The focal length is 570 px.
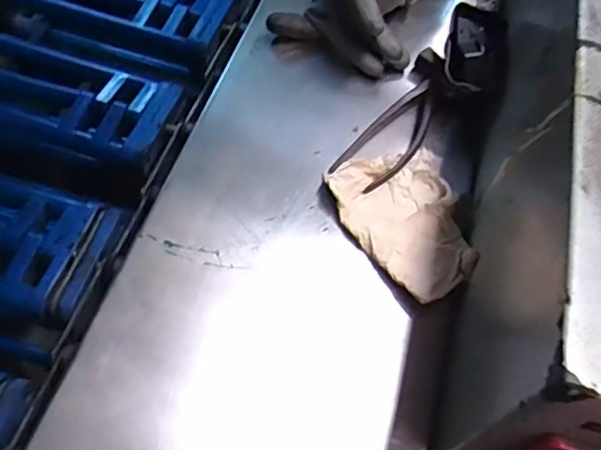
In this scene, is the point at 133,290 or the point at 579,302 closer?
the point at 579,302

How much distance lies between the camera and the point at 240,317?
1.316 ft

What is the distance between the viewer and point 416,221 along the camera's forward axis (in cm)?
42.9

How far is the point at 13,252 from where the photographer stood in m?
0.42

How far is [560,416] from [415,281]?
0.16 m

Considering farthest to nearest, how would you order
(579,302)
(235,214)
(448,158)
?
(448,158) → (235,214) → (579,302)

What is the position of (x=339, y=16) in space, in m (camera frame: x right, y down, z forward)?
(0.034, -0.183, 0.509)

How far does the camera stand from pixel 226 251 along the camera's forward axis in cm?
40.6

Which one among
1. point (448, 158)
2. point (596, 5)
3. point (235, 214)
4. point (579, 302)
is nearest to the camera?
point (579, 302)

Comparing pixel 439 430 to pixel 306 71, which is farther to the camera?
pixel 306 71

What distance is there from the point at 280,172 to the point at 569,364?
10.98 inches

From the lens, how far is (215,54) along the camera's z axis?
0.56 metres

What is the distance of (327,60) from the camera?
526mm

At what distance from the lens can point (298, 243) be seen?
16.44 inches

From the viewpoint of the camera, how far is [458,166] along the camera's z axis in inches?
18.87

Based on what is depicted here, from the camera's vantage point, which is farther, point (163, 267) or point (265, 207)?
point (265, 207)

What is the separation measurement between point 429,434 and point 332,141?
0.24 meters

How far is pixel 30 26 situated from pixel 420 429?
75.5 cm

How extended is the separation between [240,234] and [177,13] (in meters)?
0.28

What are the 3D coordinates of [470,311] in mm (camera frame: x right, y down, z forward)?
(118, 60, 393)

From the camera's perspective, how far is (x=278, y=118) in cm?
49.2

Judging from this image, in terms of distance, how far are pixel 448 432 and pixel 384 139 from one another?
23.4 centimetres

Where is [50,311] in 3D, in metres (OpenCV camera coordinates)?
(-0.173, 0.060, 0.401)
